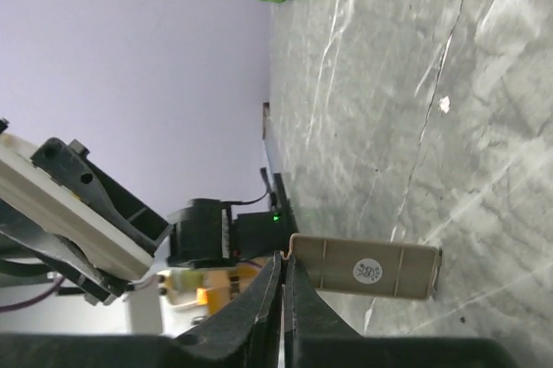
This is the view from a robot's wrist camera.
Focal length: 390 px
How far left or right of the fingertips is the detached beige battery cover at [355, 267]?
Right by 0.027 m.
